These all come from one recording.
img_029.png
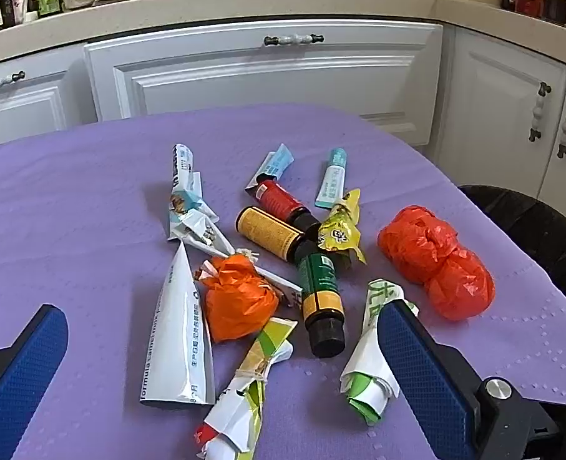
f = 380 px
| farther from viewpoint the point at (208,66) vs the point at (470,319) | the point at (208,66) |
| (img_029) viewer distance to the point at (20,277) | 247 millimetres |
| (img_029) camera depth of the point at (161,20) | 611 millimetres |
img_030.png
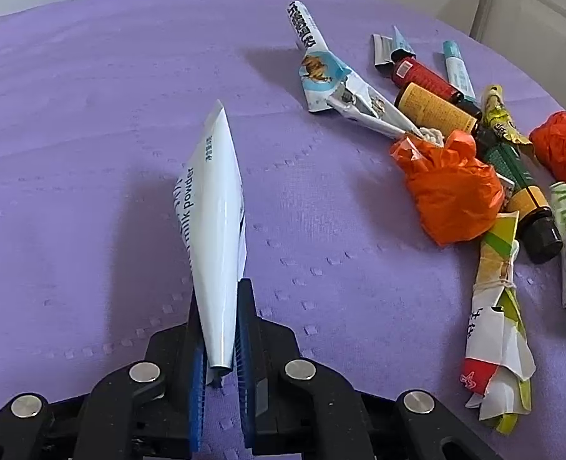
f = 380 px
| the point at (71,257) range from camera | 137 millimetres |
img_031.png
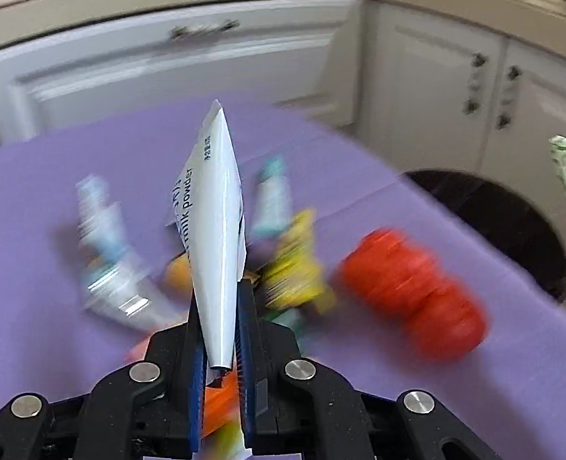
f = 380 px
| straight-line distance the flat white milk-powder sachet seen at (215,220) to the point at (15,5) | 669 millimetres |
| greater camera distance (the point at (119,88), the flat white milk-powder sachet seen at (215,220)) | the point at (119,88) |
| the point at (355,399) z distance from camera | 73 millimetres |
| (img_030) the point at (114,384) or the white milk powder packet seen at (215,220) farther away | the white milk powder packet seen at (215,220) |
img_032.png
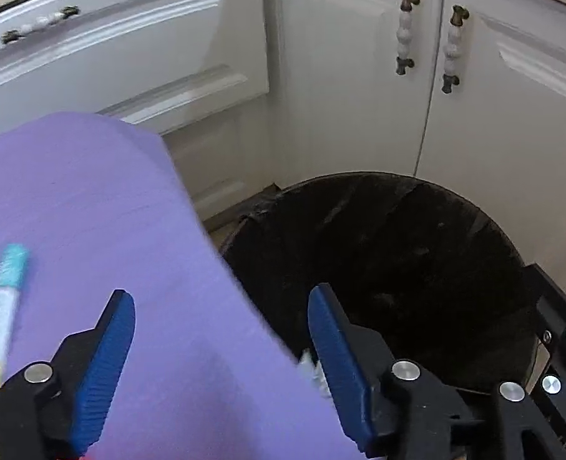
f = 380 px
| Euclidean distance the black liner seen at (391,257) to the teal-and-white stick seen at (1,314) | 363 millimetres |
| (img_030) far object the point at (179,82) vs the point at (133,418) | the point at (179,82) |
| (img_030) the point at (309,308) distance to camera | 139 millimetres |
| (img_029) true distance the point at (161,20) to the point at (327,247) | 590 millimetres |
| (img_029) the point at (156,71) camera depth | 638 millimetres |
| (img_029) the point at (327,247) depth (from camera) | 255 millimetres |
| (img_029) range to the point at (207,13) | 630 millimetres |
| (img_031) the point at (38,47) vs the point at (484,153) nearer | the point at (38,47) |
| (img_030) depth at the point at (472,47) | 357 millimetres |
